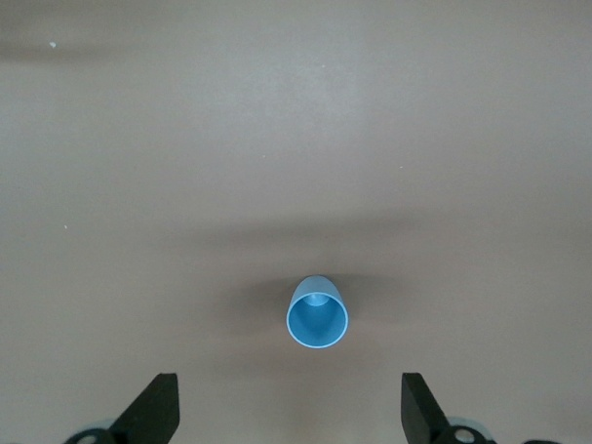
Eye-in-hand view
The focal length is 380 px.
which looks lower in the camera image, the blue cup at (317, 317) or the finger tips The finger tips.
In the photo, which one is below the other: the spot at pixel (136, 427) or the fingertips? The spot at pixel (136, 427).
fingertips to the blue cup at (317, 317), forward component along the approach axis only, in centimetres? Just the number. 39.7
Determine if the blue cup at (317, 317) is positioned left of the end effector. No.
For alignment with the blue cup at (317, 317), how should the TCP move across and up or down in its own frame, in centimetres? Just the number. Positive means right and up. (1.3, -9.2)
